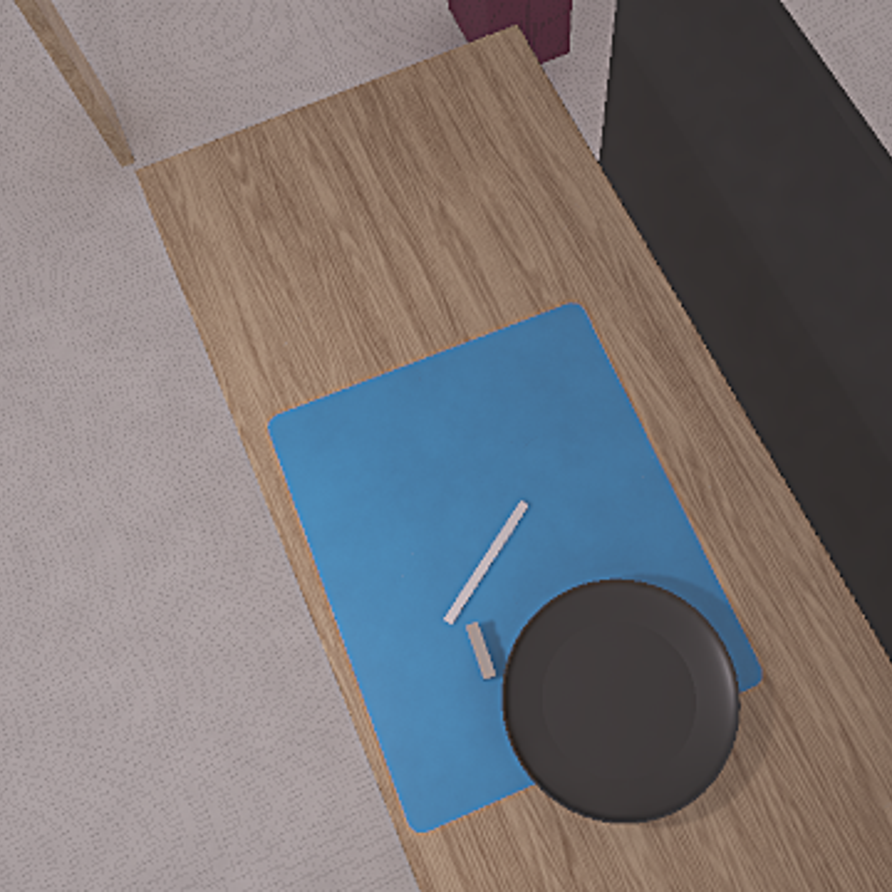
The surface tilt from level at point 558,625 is 23 deg.
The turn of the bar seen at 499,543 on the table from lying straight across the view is 56 deg.
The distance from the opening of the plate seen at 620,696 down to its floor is 0.8 inches.
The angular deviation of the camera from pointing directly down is 20 deg.
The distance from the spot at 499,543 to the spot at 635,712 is 9.2 inches.
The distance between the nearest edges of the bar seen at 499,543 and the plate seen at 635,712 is 2.8 inches.
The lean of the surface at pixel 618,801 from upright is 66 deg.
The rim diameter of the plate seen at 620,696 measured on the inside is 9.6 inches.
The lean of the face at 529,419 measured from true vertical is 90 deg.
